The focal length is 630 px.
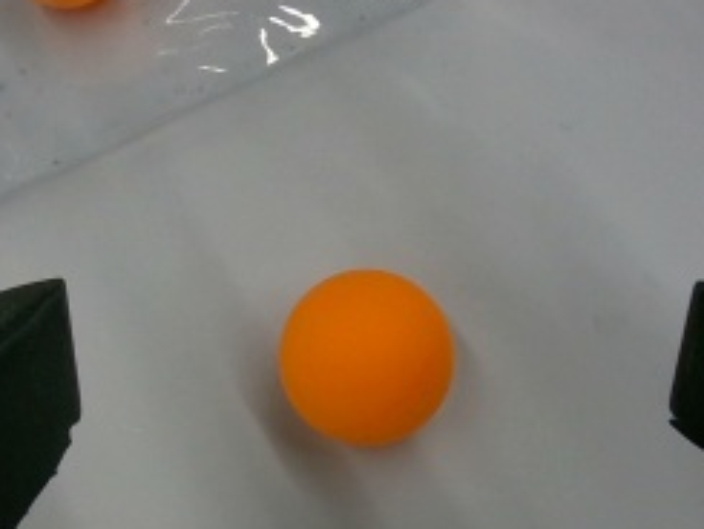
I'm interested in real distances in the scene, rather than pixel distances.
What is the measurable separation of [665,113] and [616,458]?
109 millimetres

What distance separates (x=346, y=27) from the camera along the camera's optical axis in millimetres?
203

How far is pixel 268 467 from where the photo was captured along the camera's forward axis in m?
0.150

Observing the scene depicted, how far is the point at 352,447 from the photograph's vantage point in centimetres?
15.4

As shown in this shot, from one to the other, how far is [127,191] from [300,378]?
80 millimetres

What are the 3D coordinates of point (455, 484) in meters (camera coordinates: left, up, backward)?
(-0.025, -0.053, -0.153)

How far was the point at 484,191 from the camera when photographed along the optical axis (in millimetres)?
184

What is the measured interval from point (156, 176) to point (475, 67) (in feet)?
0.346

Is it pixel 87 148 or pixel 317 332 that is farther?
pixel 87 148

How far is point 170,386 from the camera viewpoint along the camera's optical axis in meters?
0.155

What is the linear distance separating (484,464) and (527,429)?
0.047ft

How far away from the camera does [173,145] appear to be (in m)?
0.181

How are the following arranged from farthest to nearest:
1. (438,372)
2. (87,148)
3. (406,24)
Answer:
(406,24) > (87,148) > (438,372)

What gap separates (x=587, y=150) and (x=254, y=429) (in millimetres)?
128

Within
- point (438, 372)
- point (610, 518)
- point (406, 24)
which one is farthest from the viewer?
point (406, 24)

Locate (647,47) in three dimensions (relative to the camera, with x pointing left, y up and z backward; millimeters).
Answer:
(-98, 72, -210)

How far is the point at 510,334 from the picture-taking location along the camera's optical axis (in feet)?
0.552

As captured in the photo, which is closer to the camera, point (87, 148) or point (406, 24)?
point (87, 148)

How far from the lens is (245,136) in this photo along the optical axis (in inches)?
7.27

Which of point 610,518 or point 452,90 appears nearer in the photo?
point 610,518

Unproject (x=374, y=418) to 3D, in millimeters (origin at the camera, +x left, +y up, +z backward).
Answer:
(-5, -32, -130)

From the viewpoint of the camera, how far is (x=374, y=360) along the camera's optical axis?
0.127 metres

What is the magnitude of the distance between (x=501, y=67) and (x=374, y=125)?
47 mm
